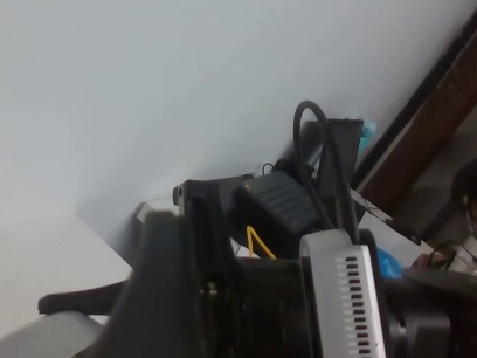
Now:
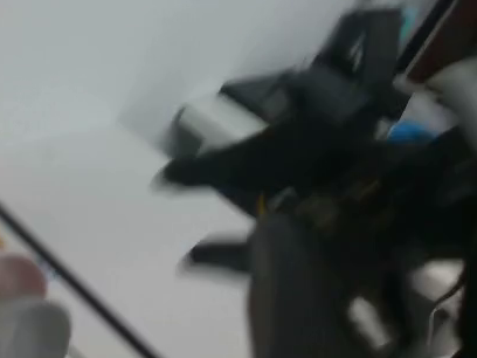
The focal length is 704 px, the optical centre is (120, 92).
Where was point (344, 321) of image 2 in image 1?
on the gripper
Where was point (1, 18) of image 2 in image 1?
out of view
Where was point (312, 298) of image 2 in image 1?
on the gripper
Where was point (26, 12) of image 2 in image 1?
out of view
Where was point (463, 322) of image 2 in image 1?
on the gripper
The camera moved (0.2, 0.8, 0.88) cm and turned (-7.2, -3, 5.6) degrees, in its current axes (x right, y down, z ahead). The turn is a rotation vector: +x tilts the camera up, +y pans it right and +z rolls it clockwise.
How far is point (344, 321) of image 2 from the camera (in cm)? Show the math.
Match in image 1: it moves with the camera, so can't triangulate
Estimated depth ≈ 7.8 cm
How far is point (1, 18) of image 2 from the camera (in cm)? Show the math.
Match in image 1: out of view, so can't triangulate
Estimated depth ≈ 67.9 cm
